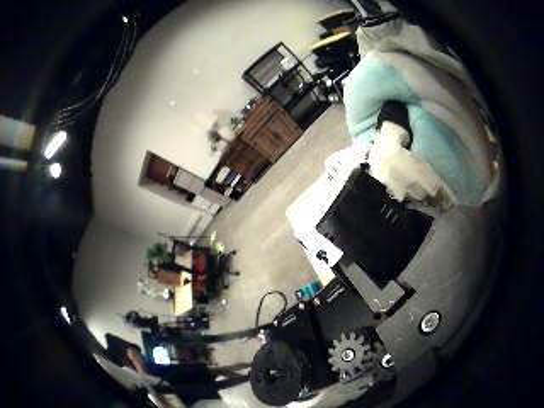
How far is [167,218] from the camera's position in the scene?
2.948 metres

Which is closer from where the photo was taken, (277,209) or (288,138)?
(277,209)

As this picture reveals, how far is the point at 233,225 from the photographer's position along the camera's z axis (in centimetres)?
251.4

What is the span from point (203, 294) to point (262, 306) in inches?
59.87

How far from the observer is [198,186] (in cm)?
259.2

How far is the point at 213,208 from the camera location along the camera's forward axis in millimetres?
3258

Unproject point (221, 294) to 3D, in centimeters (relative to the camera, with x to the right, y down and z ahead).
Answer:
(-86.1, 167.9, 188.5)

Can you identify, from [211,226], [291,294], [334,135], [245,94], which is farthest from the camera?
[211,226]

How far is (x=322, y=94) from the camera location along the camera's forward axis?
1923 millimetres

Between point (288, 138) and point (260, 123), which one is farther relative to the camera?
point (288, 138)

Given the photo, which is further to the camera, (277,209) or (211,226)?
(211,226)

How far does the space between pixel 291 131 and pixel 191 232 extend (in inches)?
148.19

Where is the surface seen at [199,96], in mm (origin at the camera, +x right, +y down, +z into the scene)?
(-1178, -1749, 1589)

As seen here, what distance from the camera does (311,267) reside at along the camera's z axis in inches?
44.94

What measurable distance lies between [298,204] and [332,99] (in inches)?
97.65

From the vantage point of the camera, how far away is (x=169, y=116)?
1607mm

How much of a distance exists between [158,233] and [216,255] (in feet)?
4.935

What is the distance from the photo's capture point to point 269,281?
140.3 centimetres

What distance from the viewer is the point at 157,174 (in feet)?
7.736

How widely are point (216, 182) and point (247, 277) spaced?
1.928 metres

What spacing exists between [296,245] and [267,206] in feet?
2.698

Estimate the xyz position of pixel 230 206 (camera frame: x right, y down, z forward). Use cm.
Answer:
(-94.7, 14.1, 298.5)

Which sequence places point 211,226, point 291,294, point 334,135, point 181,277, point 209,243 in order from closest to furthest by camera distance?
point 291,294 < point 334,135 < point 181,277 < point 209,243 < point 211,226
